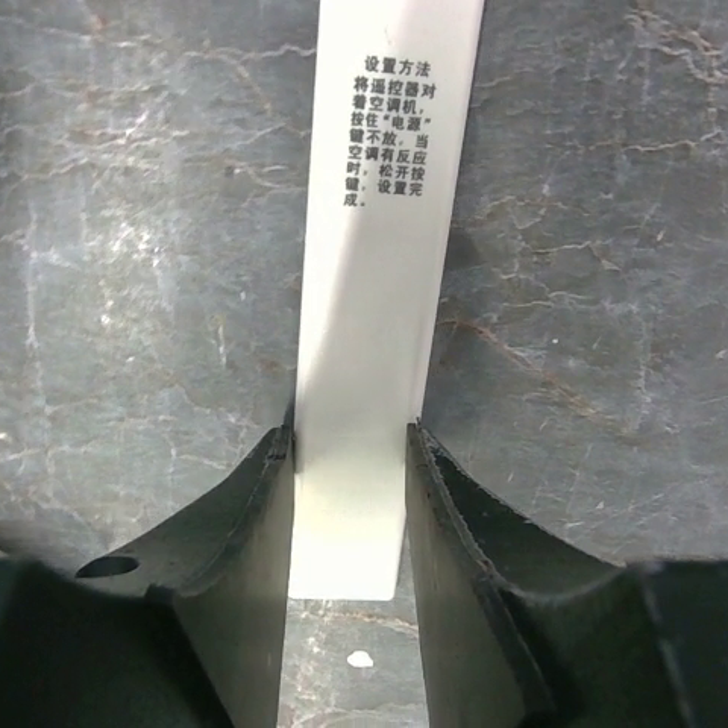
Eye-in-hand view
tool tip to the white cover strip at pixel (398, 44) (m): 0.082
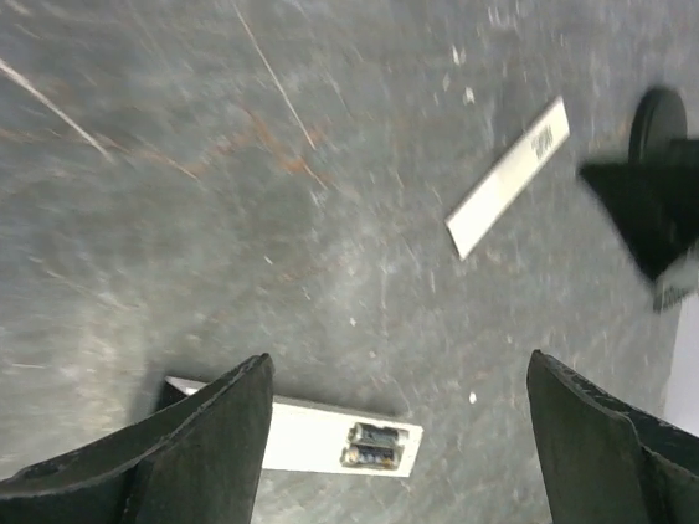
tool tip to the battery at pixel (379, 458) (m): 0.157
